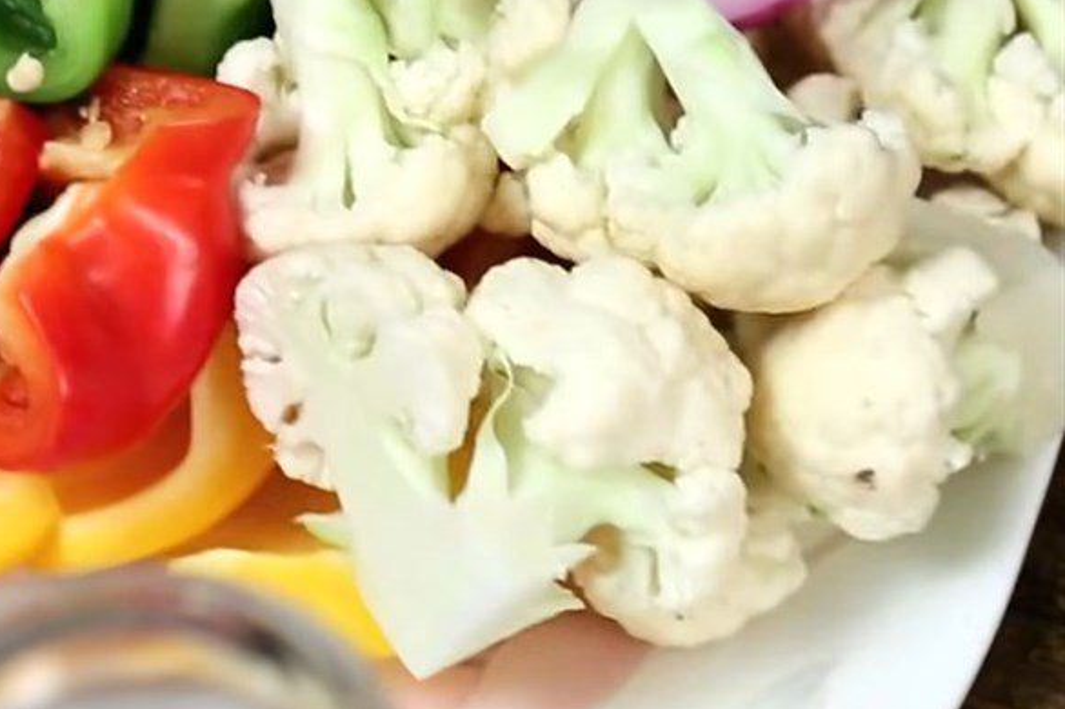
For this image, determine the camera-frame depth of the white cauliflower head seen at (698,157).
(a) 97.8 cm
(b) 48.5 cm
b
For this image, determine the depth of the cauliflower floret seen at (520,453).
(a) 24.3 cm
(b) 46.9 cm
b
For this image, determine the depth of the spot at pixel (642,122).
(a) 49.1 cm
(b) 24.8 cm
a
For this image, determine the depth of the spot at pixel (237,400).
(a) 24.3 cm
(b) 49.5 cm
b
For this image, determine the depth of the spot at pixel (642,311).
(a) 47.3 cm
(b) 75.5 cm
a
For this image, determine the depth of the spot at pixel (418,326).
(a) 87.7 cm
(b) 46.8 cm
b
